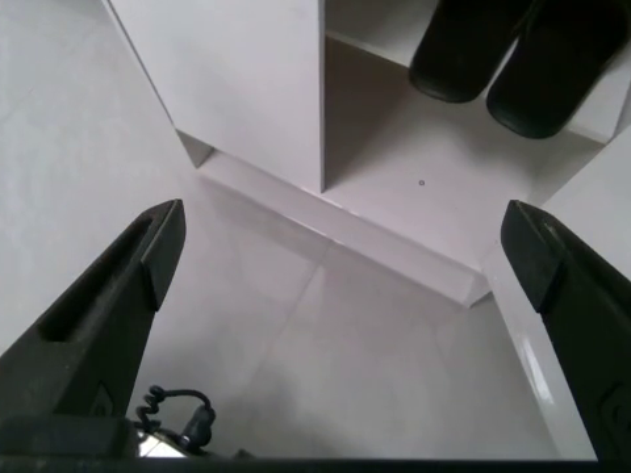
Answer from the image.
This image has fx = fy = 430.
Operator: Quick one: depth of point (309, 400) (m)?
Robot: 0.74 metres
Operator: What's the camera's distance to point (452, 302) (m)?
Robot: 0.77 metres
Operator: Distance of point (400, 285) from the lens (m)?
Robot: 0.79 metres
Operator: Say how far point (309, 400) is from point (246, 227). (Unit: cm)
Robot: 34 centimetres
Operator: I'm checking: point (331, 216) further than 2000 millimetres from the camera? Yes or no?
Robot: no
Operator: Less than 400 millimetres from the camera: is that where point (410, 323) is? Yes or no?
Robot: no
